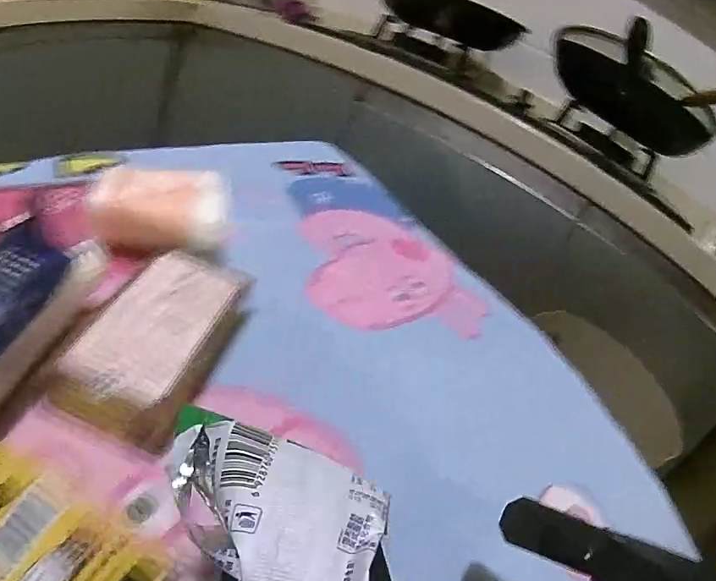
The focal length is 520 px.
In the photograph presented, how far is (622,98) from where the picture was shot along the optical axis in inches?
27.74

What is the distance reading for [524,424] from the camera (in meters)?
0.332

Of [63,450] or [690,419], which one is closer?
[63,450]

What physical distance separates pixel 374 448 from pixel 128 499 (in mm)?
130

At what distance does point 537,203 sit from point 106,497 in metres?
0.690

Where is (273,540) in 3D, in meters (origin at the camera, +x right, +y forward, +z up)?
(-0.017, 0.096, -0.051)

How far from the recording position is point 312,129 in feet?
2.775

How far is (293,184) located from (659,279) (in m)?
0.531

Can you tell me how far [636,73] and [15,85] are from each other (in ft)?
2.944

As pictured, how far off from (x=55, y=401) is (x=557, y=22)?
1.268 metres

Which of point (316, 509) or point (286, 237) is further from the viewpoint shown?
point (286, 237)

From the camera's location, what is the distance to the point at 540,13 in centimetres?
106.8

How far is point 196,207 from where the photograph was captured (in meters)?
0.302

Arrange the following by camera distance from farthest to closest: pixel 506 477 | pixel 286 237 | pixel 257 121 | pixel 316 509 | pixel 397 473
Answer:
pixel 257 121 → pixel 286 237 → pixel 506 477 → pixel 397 473 → pixel 316 509

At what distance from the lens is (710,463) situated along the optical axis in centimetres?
66.1

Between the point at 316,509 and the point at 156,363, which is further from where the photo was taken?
the point at 156,363

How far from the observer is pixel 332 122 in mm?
828

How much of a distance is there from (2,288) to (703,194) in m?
1.266

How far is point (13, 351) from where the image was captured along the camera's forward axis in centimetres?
17.7

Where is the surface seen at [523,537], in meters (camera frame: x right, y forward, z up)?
(0.067, 0.178, -0.092)

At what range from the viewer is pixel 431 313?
39.0 centimetres

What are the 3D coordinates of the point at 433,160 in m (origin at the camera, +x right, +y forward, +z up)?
(0.117, 0.776, 0.203)

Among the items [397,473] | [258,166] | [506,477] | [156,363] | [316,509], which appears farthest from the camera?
[258,166]
